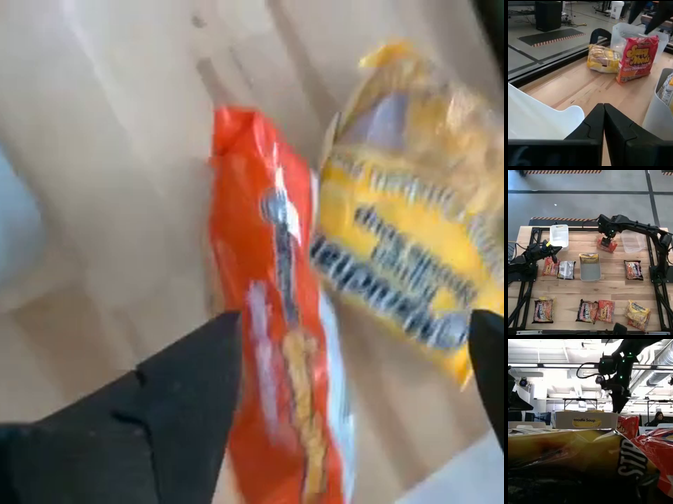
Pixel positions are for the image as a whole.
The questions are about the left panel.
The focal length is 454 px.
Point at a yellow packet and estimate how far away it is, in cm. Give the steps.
Pixel: (456, 286)
Opposite edges: (356, 304), (499, 114)
Span in pixels = √((499 - 356)² + (304 - 114)²) = 238 px
Real span ≈ 10.5 cm
Depth = focal length · real span / span in pixels = 454 · 10.5 / 238 = 20.0 cm
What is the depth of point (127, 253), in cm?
22.1
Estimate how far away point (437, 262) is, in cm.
20.5
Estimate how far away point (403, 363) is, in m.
0.246
